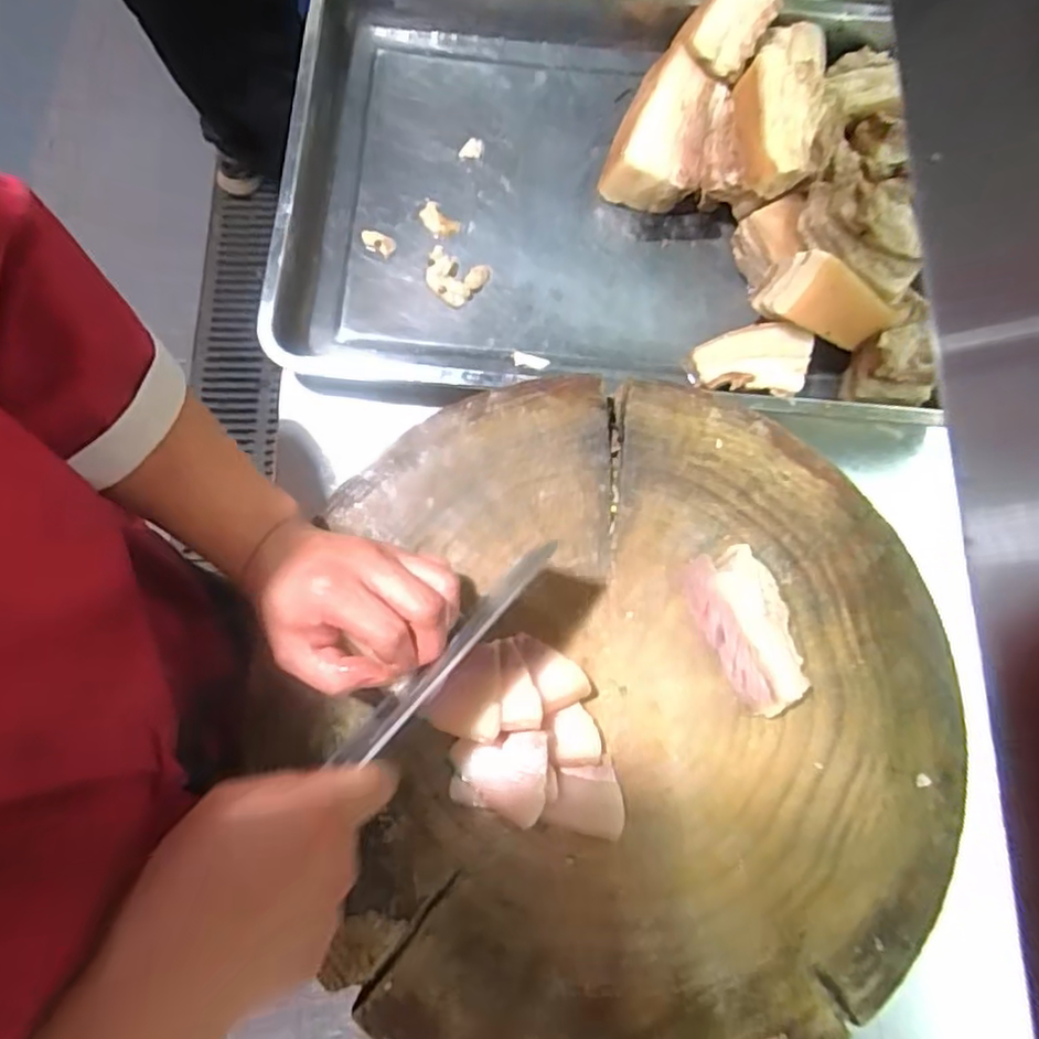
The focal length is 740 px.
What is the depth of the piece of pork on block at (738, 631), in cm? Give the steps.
Opposite edges: (704, 555), (784, 713)
Actual size ≈ 11.6 cm
Size in the image = √((784 - 704)² + (713 - 555)²) = 177 px
Distance from the camera = focal length × actual size / size in the image = 740 × 11.6 / 177 = 48.5 cm
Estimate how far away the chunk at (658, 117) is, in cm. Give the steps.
Opposite edges: (683, 45), (624, 207)
Actual size ≈ 15.3 cm
Size in the image = √((683 - 624)² + (207 - 45)²) = 172 px
Distance from the camera = focal length × actual size / size in the image = 740 × 15.3 / 172 = 65.8 cm
